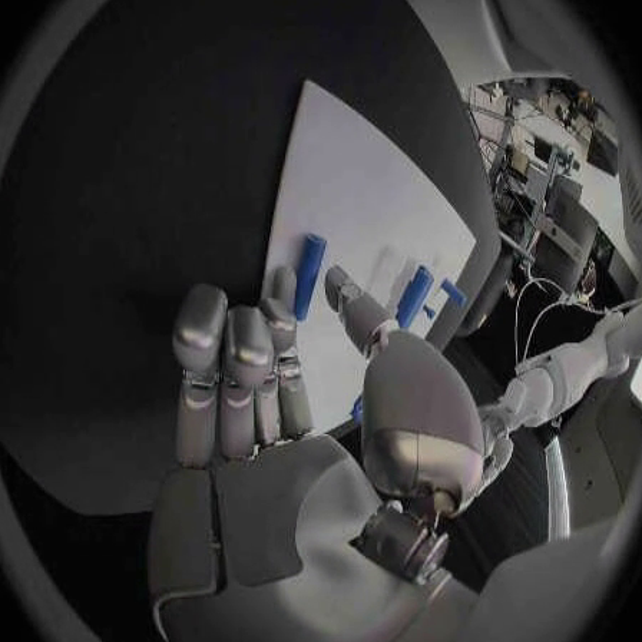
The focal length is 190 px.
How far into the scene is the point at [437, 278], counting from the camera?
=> approximately 28.6cm
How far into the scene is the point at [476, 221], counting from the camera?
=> approximately 27.9cm
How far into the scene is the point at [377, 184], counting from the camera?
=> approximately 14.0cm
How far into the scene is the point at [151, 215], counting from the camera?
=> approximately 7.8cm
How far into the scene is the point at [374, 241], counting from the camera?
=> approximately 17.3cm
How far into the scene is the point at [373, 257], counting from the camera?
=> approximately 18.4cm
